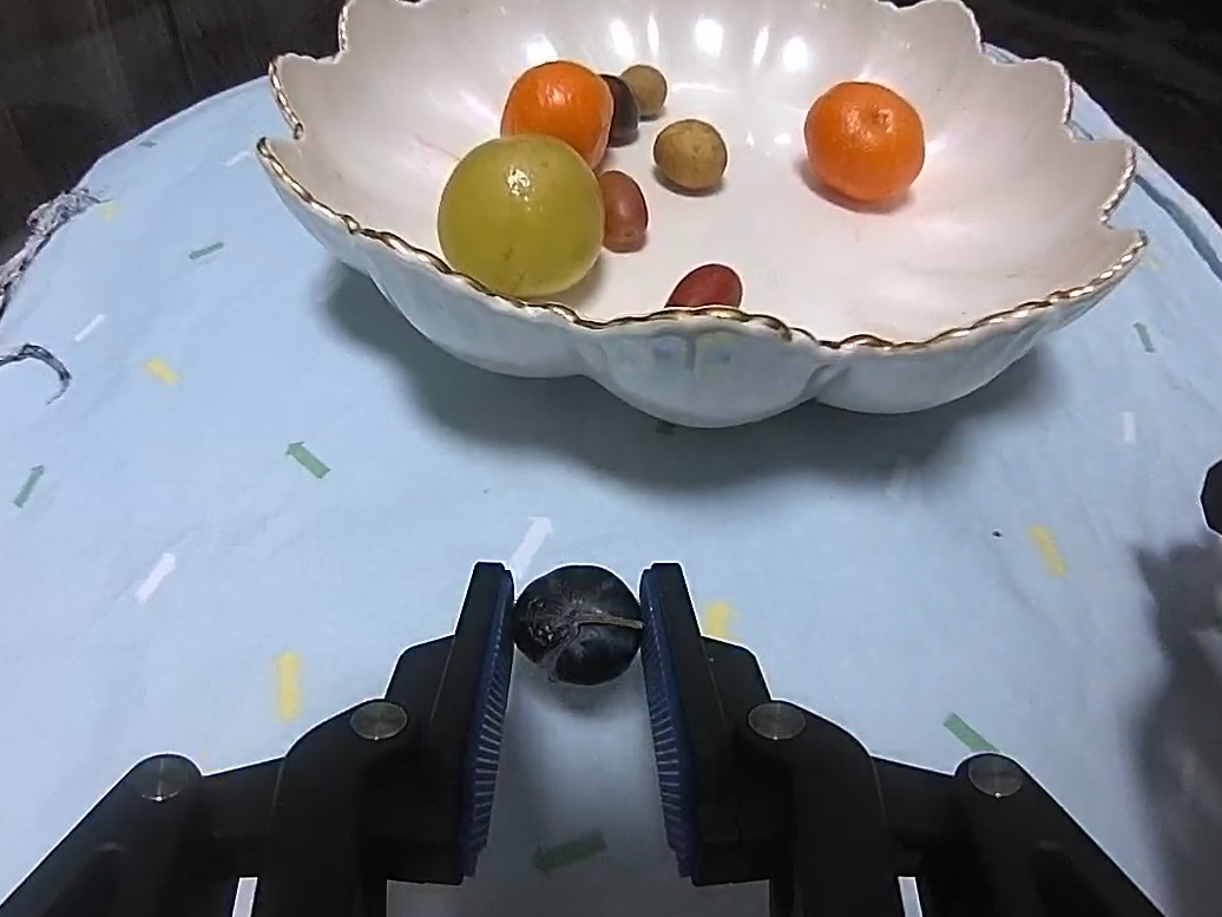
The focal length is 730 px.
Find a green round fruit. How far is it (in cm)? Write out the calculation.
Location: (521, 207)
Endpoints: (438, 216), (603, 216)
Span in the image = 603 - 438 = 165 px
Actual span ≈ 4.6 cm
Depth = focal length · actual span / span in the image = 730 · 4.6 / 165 = 20.4 cm
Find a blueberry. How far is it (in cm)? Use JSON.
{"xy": [573, 617], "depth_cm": 11.0}
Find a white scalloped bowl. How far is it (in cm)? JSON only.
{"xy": [901, 308], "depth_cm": 21.2}
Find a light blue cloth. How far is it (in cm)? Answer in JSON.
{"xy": [1006, 558], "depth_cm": 16.1}
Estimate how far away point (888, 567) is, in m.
0.162
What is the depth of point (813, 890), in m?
0.050
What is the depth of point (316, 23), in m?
0.451
